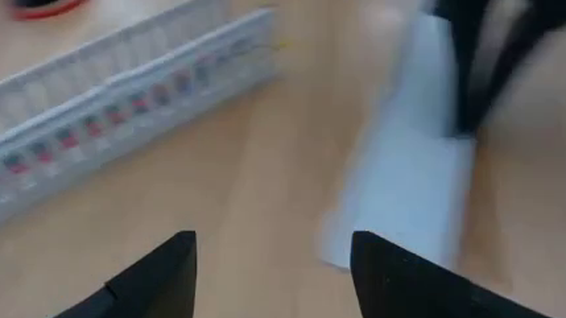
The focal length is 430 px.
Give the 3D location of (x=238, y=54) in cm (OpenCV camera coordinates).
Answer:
(-2.8, -6.2, 25.7)

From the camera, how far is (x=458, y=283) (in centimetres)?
8.0

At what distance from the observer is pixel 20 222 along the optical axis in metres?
0.213

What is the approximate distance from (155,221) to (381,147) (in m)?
0.130

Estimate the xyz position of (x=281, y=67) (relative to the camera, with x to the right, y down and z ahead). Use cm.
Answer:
(-0.2, -6.2, 29.6)

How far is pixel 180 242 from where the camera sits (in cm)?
9.7

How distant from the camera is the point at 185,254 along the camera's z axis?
8.9 centimetres

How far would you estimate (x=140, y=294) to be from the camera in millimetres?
68

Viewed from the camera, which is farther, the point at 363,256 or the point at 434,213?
the point at 434,213

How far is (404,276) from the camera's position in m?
0.082

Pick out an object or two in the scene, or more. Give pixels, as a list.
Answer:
- white slotted duct (41, 110)

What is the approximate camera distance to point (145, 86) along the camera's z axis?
0.226 m

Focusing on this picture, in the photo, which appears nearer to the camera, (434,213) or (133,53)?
(434,213)

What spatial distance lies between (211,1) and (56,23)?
0.540 feet

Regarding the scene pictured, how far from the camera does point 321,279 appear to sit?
0.626 feet

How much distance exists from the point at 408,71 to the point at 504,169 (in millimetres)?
90

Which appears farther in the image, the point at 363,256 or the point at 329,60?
the point at 329,60

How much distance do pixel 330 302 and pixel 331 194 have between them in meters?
0.059
